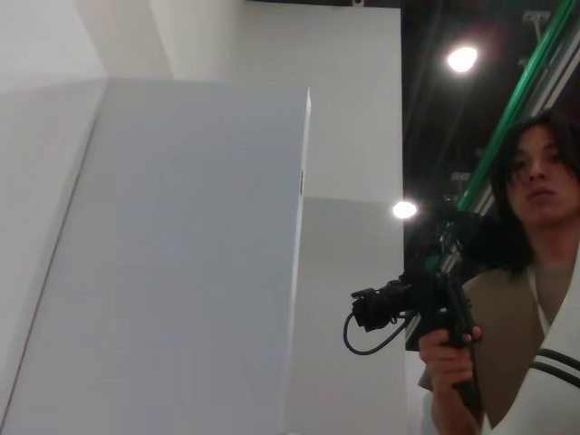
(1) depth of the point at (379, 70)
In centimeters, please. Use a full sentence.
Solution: Seen from the camera, the point at (379, 70) lies at a depth of 220 centimeters.
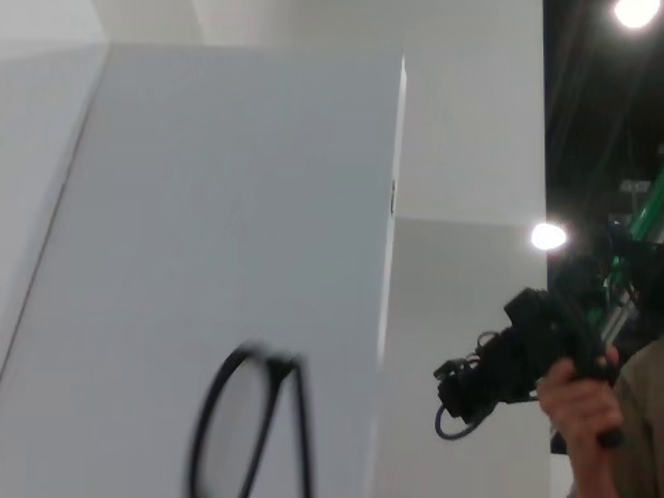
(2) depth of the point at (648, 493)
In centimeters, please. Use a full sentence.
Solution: Seen from the camera, the point at (648, 493) lies at a depth of 94 centimeters.
